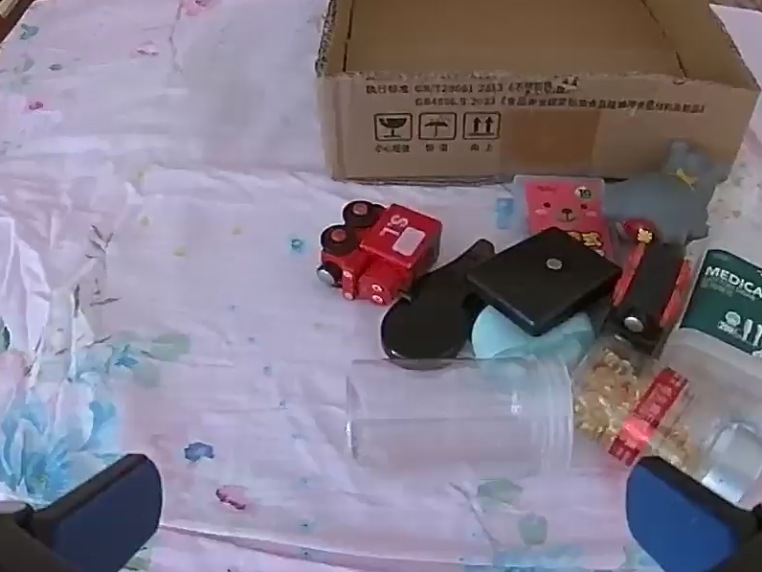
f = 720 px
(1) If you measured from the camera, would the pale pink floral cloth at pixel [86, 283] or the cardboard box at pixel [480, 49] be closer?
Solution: The pale pink floral cloth
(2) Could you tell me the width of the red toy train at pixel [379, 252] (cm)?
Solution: 5.6 cm
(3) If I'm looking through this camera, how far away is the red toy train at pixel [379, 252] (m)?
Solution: 0.346 m
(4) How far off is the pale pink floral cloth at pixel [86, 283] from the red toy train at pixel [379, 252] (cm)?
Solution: 16.2 cm
